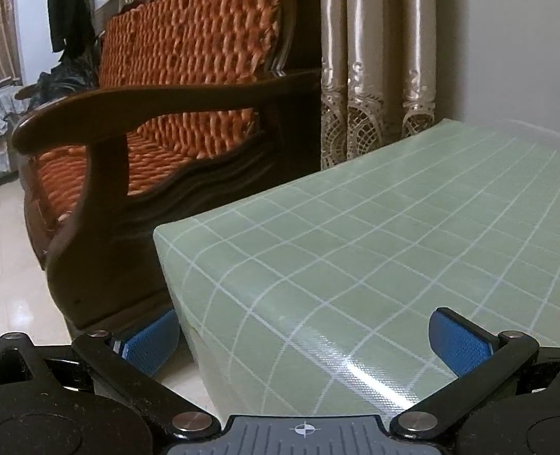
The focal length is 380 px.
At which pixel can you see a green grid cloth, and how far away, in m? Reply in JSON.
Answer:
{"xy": [383, 233], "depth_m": 0.313}

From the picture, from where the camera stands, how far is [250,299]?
0.26m

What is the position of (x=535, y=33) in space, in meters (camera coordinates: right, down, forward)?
(0.436, -0.336, 0.492)

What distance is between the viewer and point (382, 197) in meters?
0.37

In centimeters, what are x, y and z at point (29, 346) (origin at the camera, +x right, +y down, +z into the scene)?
(-6.5, 3.1, 8.1)

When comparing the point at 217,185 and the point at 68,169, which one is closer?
the point at 217,185

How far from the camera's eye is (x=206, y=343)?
0.960ft

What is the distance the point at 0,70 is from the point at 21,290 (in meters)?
2.28

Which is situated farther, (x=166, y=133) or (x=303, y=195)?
(x=166, y=133)

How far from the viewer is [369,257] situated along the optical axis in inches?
11.17

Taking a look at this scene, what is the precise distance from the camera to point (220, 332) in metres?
0.28

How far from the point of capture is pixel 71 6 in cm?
166.2

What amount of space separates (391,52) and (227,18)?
1.527ft

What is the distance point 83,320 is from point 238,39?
0.70 m

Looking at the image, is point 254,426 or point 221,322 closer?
point 254,426

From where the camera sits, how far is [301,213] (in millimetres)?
350

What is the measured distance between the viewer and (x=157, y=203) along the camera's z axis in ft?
2.24

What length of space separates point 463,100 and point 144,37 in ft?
4.06
